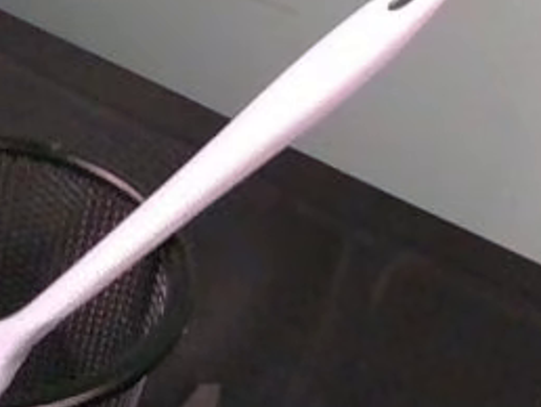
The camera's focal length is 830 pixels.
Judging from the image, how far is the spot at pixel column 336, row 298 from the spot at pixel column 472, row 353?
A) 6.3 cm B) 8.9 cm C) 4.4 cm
A)
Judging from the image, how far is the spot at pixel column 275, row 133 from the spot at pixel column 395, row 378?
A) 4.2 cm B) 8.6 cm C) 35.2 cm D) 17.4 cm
D)
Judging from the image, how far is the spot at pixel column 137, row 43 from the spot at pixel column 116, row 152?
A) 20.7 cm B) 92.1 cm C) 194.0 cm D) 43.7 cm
D)
